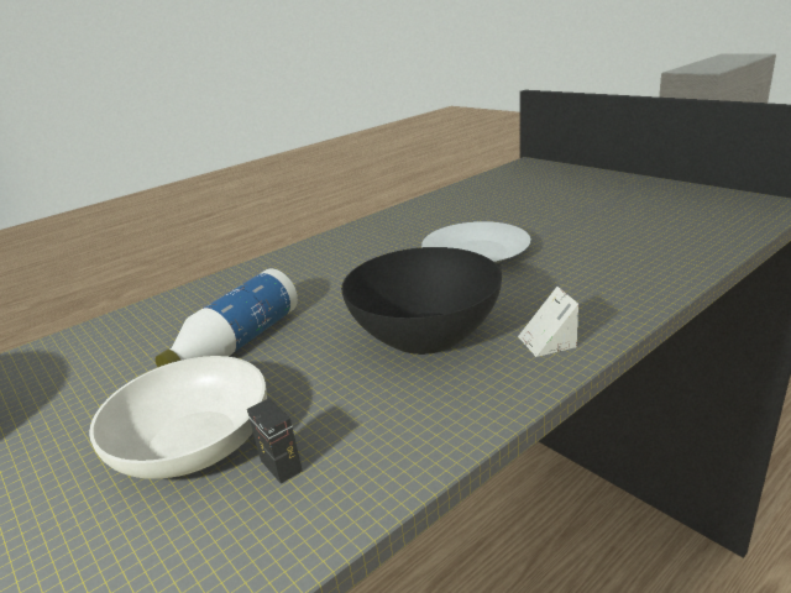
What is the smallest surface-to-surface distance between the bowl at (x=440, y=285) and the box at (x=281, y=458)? ~15.0 cm.
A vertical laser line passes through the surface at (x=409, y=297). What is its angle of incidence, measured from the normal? ~48 degrees.
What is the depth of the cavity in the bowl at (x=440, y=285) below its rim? ~7.4 cm.
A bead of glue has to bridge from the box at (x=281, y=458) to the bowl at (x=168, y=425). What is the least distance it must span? ~0.5 cm.
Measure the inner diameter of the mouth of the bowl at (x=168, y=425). ~16.0 cm.
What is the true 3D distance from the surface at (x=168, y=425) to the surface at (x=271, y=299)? ~20.7 cm.
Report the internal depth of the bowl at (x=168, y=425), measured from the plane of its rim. ~4.4 cm.
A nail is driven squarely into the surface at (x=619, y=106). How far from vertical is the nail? ~90 degrees.
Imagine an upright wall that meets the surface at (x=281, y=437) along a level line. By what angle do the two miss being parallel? ~0 degrees.
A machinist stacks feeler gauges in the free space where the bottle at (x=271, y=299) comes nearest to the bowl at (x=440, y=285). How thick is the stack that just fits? ~9.5 cm.
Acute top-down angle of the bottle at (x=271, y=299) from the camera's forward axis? ~34 degrees.
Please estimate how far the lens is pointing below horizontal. ~27 degrees.
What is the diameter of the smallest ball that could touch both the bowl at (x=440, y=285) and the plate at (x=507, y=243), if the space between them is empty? ~7.8 cm.
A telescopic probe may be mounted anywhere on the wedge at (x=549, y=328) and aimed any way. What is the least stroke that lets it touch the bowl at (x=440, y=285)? ~4.7 cm.
